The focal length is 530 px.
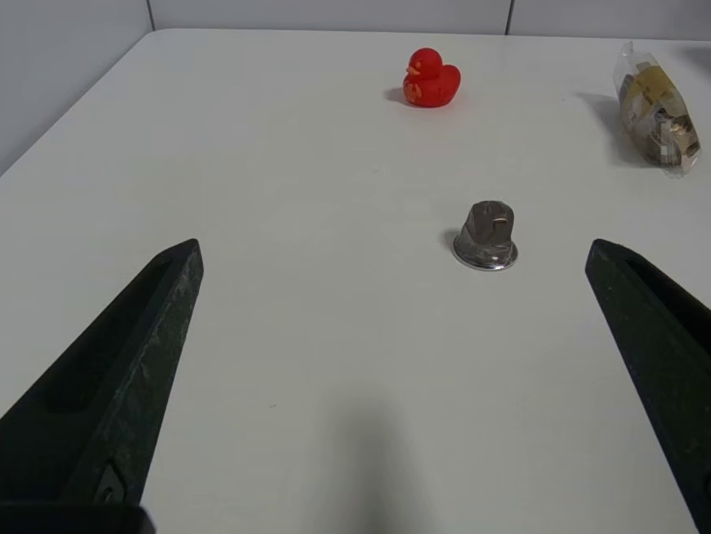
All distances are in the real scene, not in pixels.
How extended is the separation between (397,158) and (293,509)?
0.273 m

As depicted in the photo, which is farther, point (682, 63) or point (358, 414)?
point (682, 63)

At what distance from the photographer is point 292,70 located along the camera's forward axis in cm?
53.3

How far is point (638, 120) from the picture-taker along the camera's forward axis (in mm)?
406

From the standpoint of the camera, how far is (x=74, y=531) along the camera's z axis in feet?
0.203

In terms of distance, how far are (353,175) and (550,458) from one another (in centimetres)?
23.4

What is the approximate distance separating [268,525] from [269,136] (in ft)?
1.004

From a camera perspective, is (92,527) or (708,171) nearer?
(92,527)

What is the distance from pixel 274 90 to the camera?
0.498 metres

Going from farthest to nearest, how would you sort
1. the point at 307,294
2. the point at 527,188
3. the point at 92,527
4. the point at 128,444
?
the point at 527,188
the point at 307,294
the point at 128,444
the point at 92,527

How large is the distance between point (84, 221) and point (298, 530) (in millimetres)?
246

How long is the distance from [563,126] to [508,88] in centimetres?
8.4

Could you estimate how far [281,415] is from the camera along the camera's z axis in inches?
9.50

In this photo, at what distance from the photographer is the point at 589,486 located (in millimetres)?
222

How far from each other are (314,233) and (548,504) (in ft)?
0.653

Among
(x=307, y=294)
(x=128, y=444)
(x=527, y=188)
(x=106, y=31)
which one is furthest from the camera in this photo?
(x=106, y=31)

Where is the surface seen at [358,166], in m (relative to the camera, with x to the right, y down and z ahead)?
(0.002, -0.076, 0.399)

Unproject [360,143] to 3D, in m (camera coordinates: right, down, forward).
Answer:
(0.003, -0.099, 0.425)

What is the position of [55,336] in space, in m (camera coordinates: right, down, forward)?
(-0.157, 0.036, 0.272)

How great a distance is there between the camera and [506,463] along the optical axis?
0.228m

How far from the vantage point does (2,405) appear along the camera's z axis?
243mm

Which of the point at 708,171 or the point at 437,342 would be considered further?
the point at 708,171

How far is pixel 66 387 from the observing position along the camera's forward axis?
8.4cm
